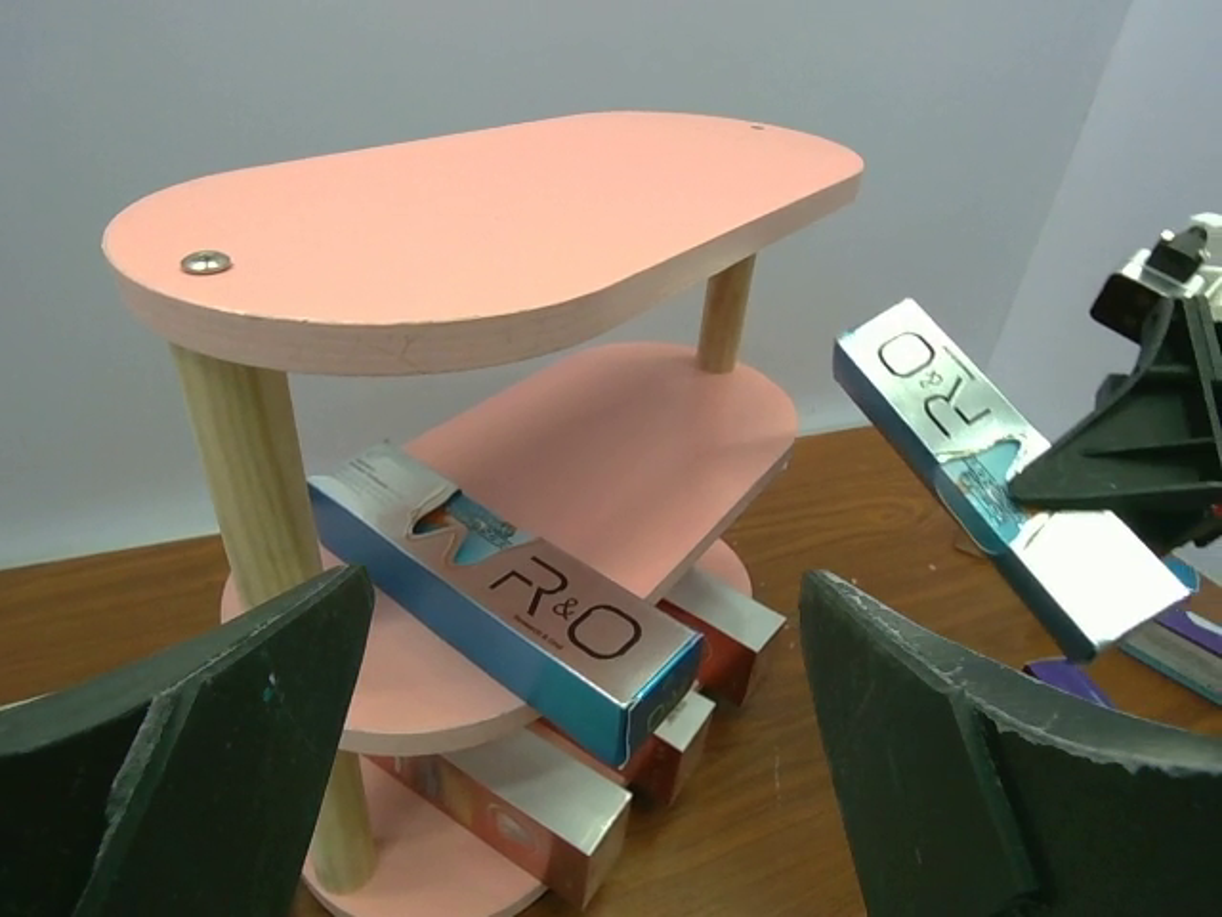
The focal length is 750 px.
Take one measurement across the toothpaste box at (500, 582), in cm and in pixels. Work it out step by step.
Actual size ≈ 5.6 cm
Opposite edges: (453, 644), (535, 537)
Size in the image = √((535 − 453)² + (644 − 537)²) = 135 px
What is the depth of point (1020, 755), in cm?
6.9
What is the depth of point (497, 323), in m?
0.200
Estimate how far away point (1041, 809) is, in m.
0.065
